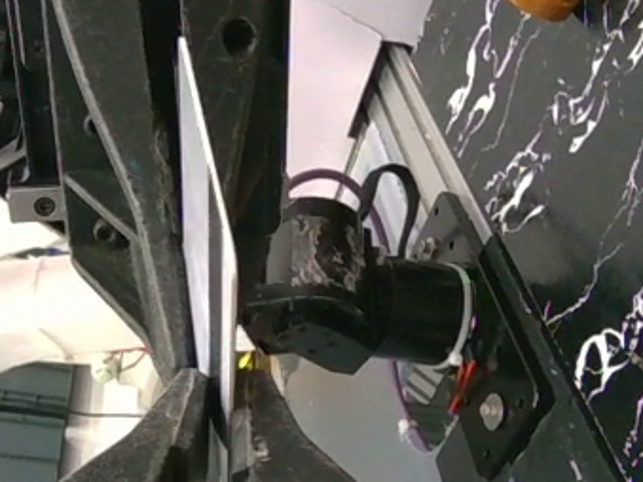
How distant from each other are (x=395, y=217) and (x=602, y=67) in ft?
0.830

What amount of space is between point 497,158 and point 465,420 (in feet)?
0.524

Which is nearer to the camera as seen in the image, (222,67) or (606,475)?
(222,67)

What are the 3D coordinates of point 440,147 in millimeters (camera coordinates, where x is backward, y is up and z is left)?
(-603, 67, -84)

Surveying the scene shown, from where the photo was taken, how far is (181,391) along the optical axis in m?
0.125

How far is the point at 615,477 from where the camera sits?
0.361 metres

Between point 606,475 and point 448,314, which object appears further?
point 448,314

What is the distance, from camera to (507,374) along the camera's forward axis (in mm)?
448

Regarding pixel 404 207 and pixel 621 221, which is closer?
pixel 621 221

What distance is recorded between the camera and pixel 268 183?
0.223 meters

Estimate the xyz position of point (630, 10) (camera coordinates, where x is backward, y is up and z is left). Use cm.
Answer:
(-41.5, 11.1, -14.8)

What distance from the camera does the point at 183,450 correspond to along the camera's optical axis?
100mm

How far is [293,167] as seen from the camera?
80.6 cm

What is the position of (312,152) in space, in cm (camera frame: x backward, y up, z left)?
(-79.7, 8.4, 1.1)

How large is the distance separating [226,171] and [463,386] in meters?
0.340

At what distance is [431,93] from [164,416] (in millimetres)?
551

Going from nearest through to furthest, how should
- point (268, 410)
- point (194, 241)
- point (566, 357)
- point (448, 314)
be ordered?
point (268, 410) → point (194, 241) → point (566, 357) → point (448, 314)

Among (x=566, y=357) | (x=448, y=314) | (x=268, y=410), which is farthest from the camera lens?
(x=448, y=314)

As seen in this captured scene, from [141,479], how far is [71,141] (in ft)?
0.445

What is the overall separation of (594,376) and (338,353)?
136 mm

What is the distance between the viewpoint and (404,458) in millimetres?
558

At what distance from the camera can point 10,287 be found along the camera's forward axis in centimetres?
46.0

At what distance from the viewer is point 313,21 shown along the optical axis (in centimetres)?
72.0
